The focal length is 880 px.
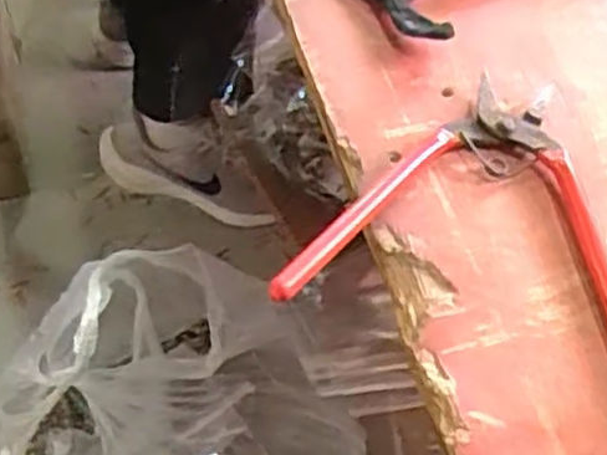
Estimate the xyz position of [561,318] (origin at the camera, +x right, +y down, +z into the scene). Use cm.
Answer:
(9.1, 3.2, 30.8)

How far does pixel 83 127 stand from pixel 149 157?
0.209 meters

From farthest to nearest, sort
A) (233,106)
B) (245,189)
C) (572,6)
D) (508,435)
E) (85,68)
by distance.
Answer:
(85,68) → (245,189) → (233,106) → (572,6) → (508,435)

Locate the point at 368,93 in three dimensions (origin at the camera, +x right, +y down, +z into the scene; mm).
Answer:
(28, -58, 380)

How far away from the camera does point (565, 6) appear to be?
42.4cm

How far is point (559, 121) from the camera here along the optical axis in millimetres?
366

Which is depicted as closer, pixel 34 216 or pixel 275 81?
pixel 275 81

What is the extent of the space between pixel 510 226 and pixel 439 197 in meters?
0.030

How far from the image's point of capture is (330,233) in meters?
0.316

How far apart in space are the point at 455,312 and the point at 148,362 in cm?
42.1

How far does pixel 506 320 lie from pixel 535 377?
0.024 m

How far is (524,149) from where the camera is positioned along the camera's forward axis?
0.356m

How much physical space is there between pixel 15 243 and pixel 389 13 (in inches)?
28.78

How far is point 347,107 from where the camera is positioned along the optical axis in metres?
0.376

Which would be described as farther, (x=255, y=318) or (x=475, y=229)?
(x=255, y=318)

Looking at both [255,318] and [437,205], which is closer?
[437,205]

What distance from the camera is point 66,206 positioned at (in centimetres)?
108.7

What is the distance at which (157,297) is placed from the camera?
0.800m

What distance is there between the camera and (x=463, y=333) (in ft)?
0.992

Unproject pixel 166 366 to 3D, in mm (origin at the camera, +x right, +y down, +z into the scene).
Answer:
(-107, 108, 682)

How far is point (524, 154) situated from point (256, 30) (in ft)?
1.289

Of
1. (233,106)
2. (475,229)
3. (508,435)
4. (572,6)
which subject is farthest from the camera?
(233,106)

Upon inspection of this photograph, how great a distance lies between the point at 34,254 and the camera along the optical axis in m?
1.011
